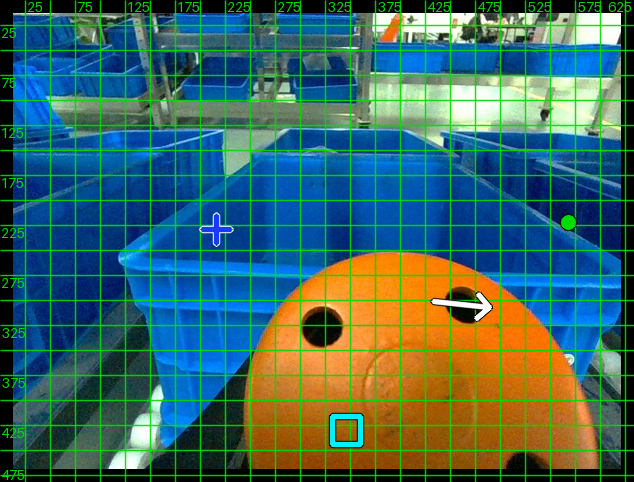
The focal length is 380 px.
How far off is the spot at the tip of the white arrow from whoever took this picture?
75 mm from the camera.
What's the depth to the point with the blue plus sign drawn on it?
I'd estimate 395 mm.
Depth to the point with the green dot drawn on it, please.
Maybe 552 mm.
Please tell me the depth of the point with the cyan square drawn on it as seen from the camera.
Depth: 63 mm.
